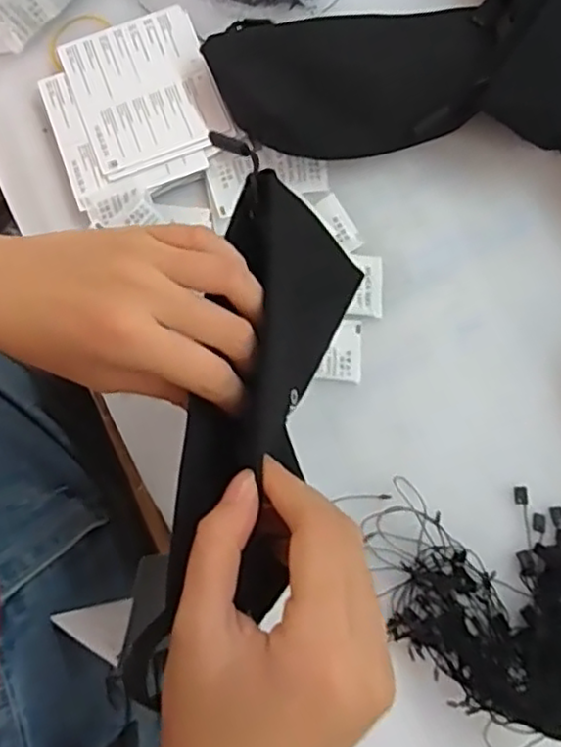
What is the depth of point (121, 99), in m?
0.440
